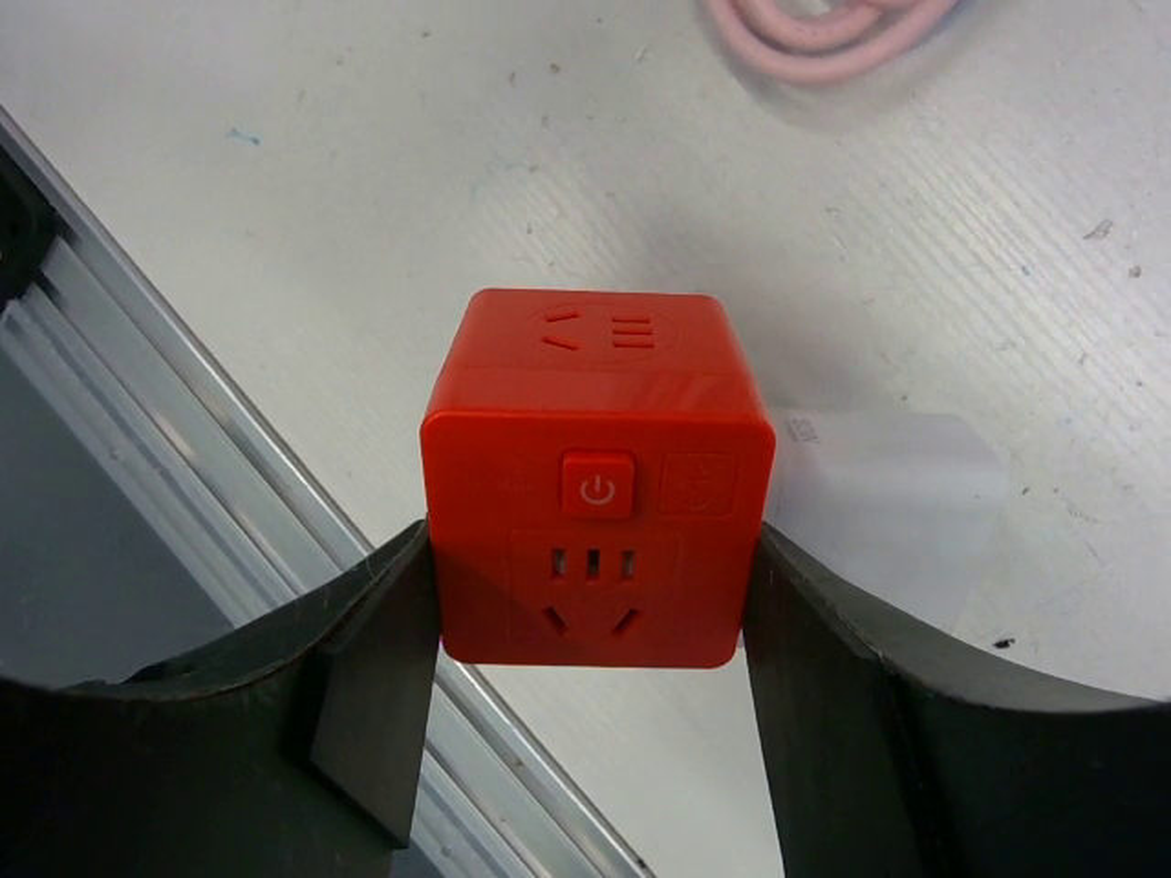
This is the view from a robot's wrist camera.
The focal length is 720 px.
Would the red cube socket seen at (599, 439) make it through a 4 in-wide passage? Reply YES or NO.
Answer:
YES.
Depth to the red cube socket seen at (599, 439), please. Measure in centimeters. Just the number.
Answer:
11.6
